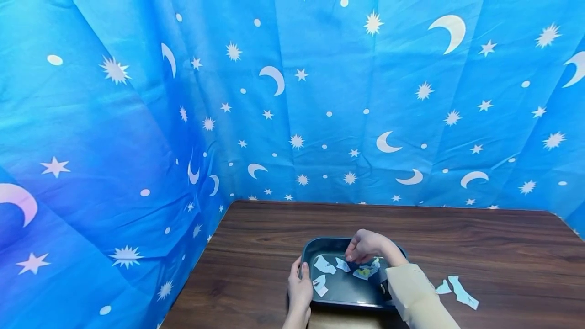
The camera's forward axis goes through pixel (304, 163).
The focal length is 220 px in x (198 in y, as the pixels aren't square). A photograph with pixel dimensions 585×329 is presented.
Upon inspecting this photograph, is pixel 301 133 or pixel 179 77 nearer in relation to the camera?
pixel 179 77

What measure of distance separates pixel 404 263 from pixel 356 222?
11.04 inches

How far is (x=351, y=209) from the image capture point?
2.409 feet

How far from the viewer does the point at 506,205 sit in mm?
653

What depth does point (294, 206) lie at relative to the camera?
77.6cm

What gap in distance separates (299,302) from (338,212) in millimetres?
343

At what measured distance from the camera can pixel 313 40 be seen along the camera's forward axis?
18.08 inches

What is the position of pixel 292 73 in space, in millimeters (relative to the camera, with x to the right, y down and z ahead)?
(-28, -228, 512)

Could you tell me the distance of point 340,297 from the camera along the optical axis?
50.6 cm

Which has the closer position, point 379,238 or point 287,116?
point 379,238

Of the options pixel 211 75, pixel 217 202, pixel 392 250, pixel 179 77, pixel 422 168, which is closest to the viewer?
pixel 392 250

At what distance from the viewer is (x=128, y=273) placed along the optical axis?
0.397 meters

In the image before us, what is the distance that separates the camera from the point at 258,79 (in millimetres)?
541

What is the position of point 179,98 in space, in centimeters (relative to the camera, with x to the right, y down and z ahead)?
(-26.9, -15.5, 48.1)

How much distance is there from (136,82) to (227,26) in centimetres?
24.4

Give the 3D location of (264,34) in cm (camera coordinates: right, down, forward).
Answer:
(-8.7, -30.5, 47.7)

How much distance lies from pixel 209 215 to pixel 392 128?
22.78 inches

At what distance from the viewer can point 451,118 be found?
1.726ft

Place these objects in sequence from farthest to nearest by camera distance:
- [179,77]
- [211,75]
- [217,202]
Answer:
[217,202], [211,75], [179,77]

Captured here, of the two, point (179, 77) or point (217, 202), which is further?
point (217, 202)

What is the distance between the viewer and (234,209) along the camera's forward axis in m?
0.797

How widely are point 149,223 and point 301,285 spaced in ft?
1.053

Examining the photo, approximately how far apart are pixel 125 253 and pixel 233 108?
41.9 centimetres
